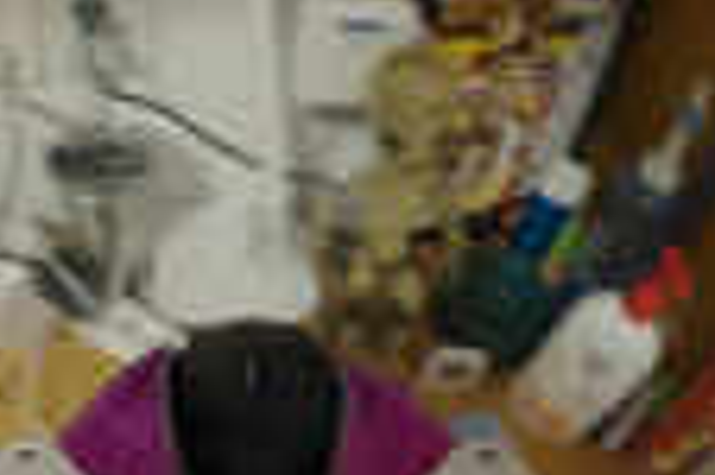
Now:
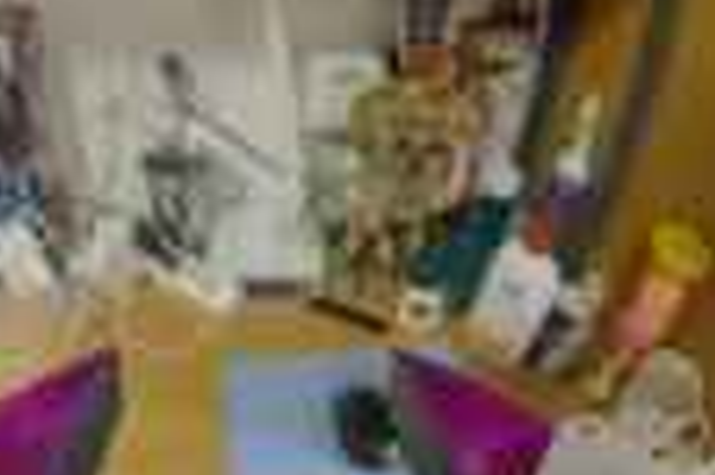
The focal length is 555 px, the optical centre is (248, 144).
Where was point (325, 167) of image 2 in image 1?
[319, 155]
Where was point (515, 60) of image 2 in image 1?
[596, 17]
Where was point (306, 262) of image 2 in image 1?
[293, 299]
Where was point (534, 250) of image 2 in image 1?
[634, 313]
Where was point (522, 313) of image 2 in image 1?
[599, 389]
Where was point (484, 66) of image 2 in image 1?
[556, 23]
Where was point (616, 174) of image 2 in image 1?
out of view
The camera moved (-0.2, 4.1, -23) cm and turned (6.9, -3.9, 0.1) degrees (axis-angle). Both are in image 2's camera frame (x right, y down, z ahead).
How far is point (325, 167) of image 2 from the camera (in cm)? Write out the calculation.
In image 1: (319, 155)
Lens distortion: small
Without the rotation = (319, 155) rotated by (-6.9, 3.9, -0.1) degrees = (359, 223)
Parallax in y = 223 - 167 = 56 px
Pixels from centre = 223 - 144 = 79 px
Depth = (focal length × move down - pixels from centre × move ahead) / parallax = (555 × 4.1 - 79 × (-23)) / 56 = (2275.5 - (-1817)) / 56 = 4092.5 / 56 = 73.1 cm
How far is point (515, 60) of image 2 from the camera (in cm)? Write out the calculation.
In image 1: (596, 17)
Lens distortion: too large to triangulate
Estimated depth ≈ 61.5 cm
